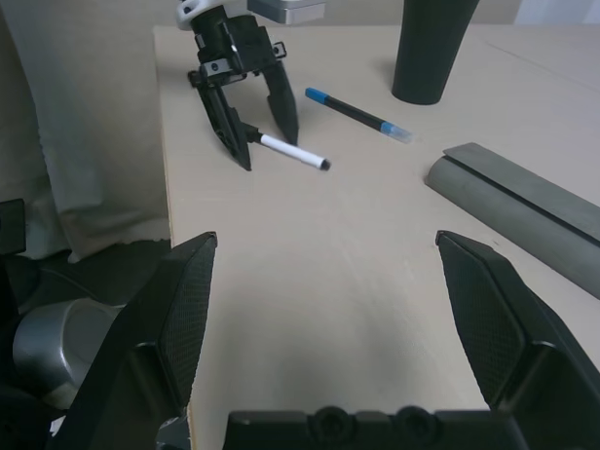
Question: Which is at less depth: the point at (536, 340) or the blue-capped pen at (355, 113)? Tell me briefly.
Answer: The point at (536, 340) sits closer.

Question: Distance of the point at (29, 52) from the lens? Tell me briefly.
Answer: Approximately 88.7 centimetres.

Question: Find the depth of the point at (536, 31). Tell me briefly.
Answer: It's roughly 80.7 centimetres from the lens.

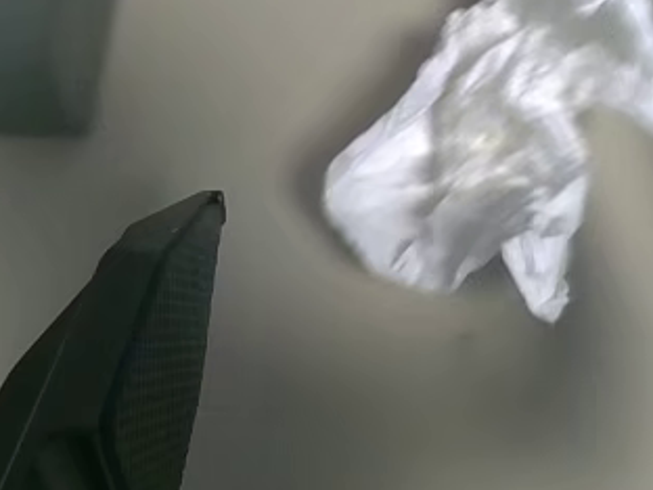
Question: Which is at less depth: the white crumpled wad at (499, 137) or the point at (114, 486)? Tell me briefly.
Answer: The point at (114, 486) sits closer.

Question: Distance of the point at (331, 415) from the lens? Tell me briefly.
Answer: Approximately 15.3 centimetres.

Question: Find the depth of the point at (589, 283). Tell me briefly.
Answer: It's roughly 15.4 centimetres from the lens.

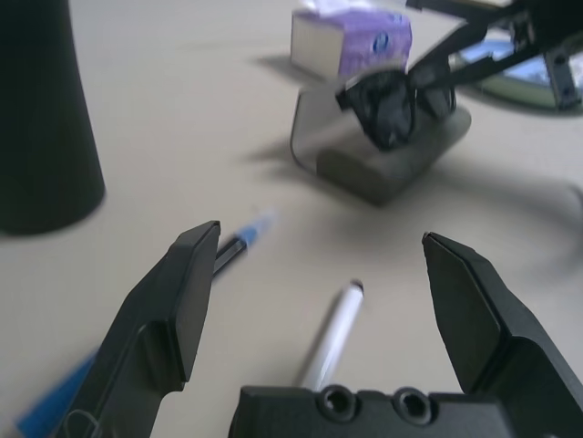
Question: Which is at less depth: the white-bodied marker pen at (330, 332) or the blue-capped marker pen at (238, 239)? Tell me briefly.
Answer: The white-bodied marker pen sits closer.

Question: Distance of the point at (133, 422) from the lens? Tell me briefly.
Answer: Approximately 7.2 centimetres.

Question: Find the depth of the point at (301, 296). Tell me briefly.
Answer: It's roughly 18.6 centimetres from the lens.

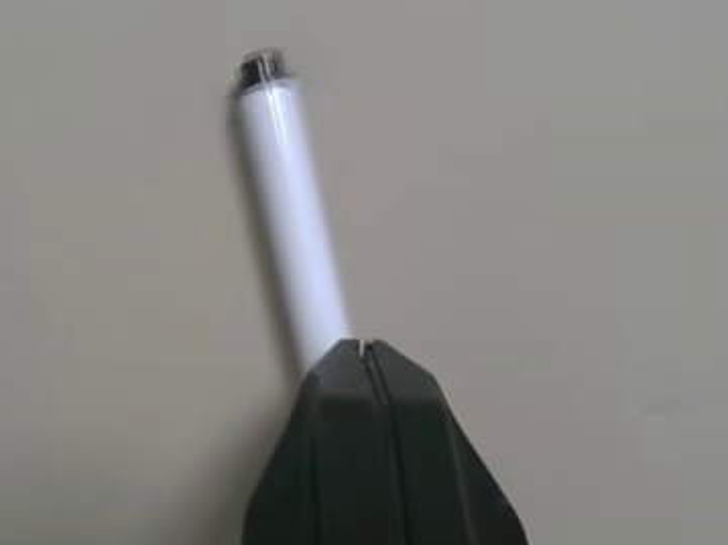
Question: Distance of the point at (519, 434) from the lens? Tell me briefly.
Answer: Approximately 15.0 centimetres.

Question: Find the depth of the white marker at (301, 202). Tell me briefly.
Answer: It's roughly 14.5 centimetres from the lens.

